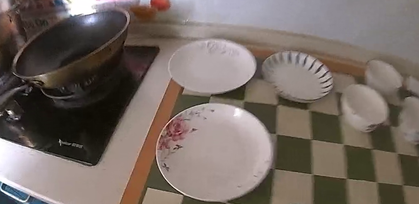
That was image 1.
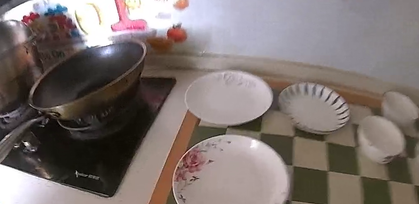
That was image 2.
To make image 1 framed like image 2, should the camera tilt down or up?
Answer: up
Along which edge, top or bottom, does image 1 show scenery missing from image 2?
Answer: bottom
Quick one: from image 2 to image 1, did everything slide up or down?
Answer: up
